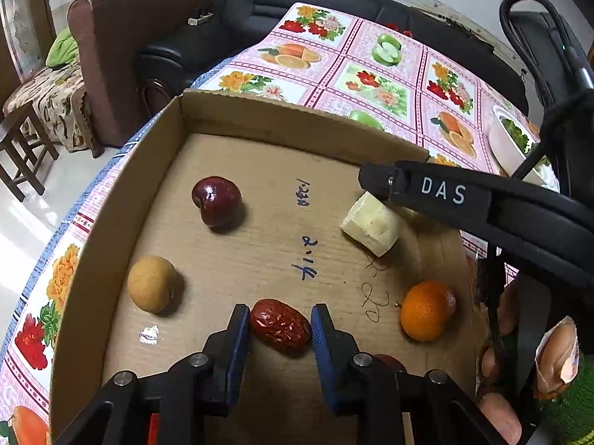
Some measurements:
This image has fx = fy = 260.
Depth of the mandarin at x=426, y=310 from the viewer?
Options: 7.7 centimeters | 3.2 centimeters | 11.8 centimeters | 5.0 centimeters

11.8 centimeters

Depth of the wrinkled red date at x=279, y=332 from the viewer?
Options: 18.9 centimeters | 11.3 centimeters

11.3 centimeters

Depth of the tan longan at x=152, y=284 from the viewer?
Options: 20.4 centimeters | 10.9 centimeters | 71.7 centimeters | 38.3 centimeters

10.9 centimeters

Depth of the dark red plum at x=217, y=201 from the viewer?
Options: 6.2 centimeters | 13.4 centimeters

13.4 centimeters

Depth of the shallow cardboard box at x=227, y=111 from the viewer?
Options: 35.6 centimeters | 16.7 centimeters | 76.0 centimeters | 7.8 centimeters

16.7 centimeters

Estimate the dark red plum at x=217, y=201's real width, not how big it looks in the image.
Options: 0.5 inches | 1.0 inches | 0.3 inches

1.0 inches

